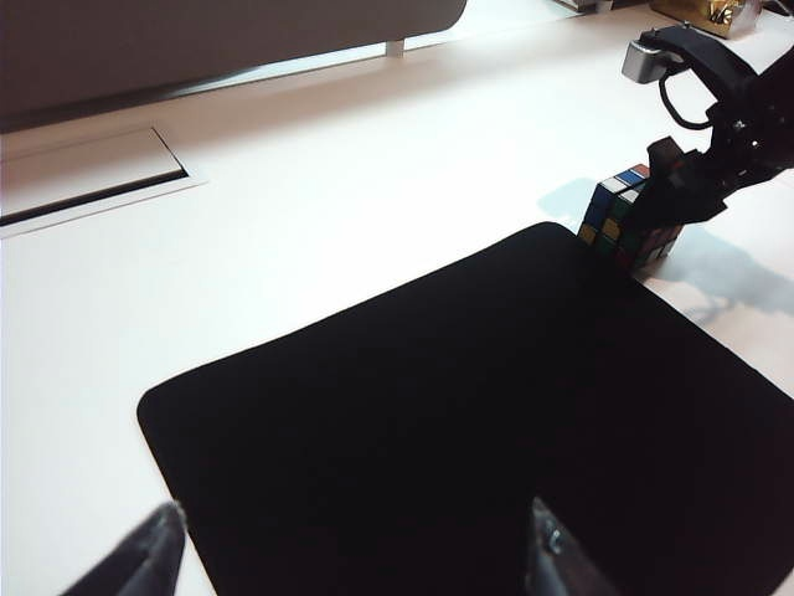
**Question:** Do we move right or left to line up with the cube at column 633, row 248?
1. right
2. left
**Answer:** 1.

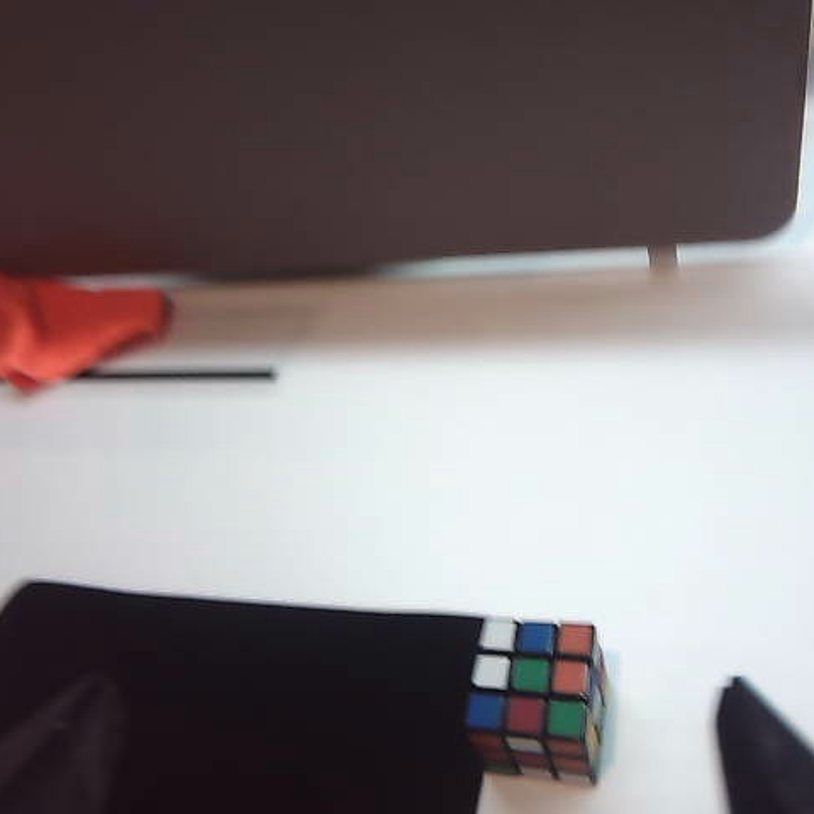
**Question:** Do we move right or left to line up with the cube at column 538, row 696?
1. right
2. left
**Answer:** 1.

